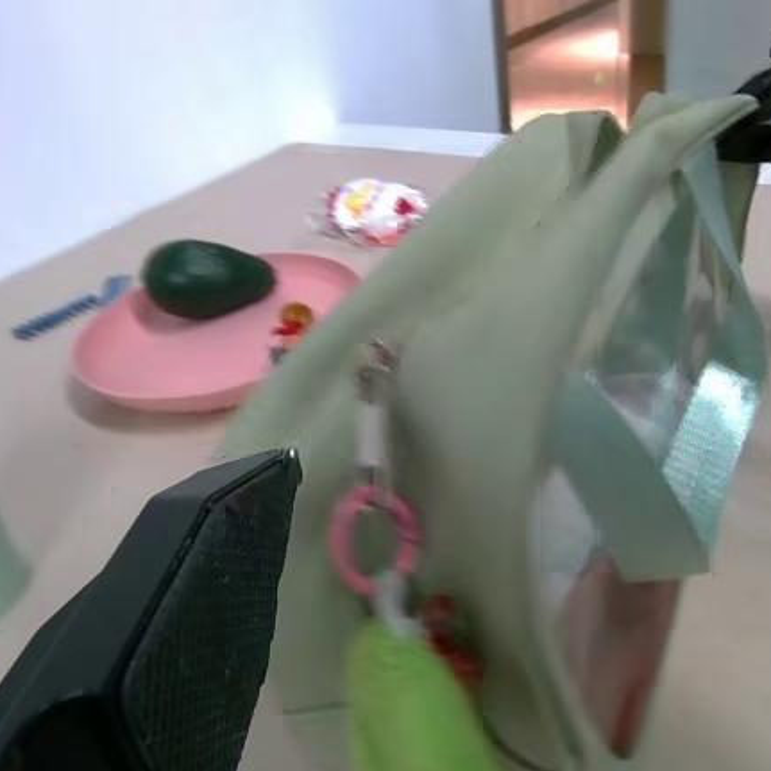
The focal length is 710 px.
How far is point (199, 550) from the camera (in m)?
0.071
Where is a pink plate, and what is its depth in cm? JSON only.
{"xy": [147, 358], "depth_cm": 47.4}
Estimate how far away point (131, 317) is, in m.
0.498
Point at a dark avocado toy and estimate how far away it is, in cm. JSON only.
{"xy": [194, 278], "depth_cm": 47.8}
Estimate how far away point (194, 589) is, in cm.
6.9
